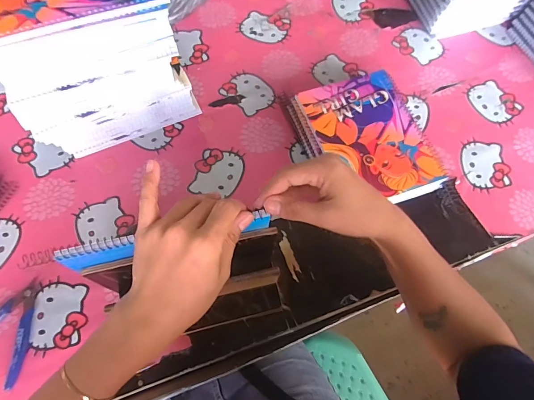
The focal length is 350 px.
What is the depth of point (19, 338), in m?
0.410
